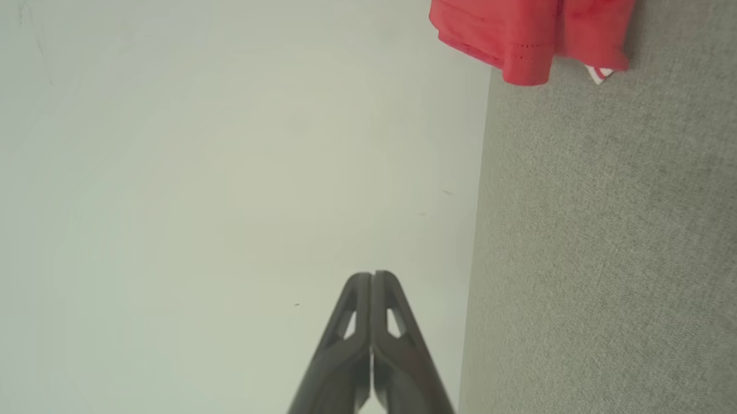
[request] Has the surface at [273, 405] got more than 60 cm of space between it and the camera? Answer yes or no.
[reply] Yes
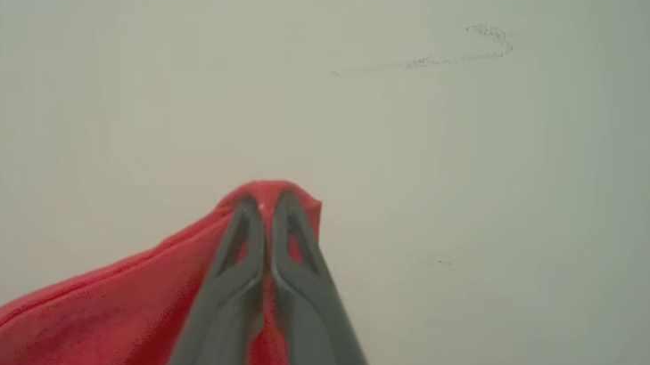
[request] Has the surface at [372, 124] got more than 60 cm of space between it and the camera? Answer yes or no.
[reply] No
